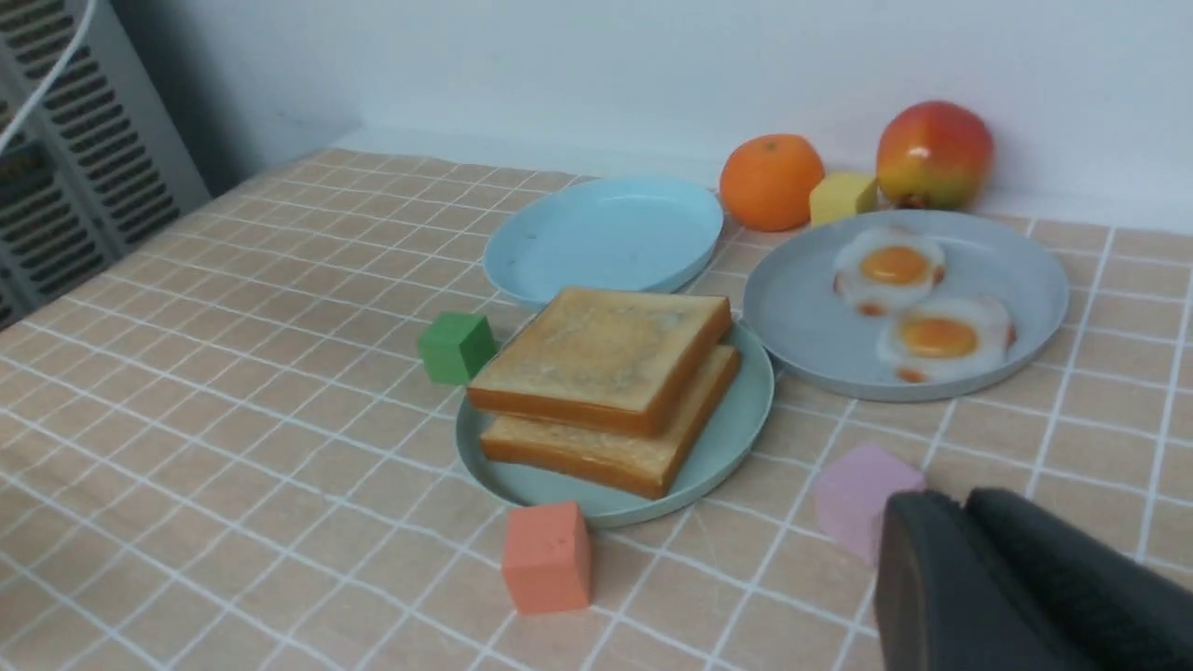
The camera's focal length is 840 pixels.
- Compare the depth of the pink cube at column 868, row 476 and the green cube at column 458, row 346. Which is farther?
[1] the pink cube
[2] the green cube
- 2
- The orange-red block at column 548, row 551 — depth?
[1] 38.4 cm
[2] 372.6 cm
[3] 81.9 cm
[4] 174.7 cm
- 1
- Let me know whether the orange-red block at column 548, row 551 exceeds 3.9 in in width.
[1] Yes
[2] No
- 2
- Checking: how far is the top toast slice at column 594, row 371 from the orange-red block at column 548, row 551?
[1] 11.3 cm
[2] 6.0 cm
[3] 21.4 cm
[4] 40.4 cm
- 1
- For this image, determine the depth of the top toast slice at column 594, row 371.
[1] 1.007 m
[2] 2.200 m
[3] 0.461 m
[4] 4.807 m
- 3
